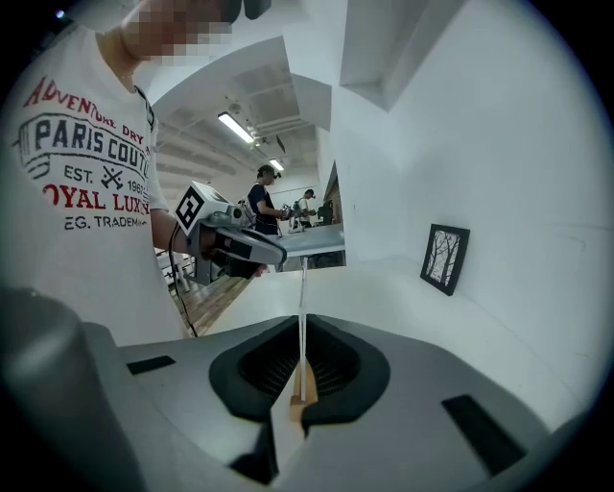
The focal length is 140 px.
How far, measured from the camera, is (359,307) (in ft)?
1.01

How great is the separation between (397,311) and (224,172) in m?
5.52

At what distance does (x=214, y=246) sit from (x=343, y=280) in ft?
1.21

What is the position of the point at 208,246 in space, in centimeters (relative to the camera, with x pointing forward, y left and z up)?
(19.7, 14.8, -0.2)

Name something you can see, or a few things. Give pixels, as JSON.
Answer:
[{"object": "thin white card", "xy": [302, 299]}, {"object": "holder", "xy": [305, 389]}]

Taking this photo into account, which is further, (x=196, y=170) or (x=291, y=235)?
(x=196, y=170)

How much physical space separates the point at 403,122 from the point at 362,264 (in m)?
0.52

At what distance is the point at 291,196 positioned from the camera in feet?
14.11

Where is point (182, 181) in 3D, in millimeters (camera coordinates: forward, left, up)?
(3428, 3738, 1944)

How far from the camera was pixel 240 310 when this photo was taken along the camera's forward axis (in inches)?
13.84

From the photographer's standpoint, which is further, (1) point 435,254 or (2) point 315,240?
(2) point 315,240

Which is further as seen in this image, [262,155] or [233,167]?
[233,167]

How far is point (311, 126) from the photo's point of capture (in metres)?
2.85

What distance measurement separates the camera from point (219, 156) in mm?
3501

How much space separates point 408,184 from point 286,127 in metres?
3.09

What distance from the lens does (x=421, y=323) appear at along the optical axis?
21.5 centimetres

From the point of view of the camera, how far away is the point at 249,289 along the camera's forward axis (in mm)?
463

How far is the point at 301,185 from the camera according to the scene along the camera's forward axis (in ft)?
13.92
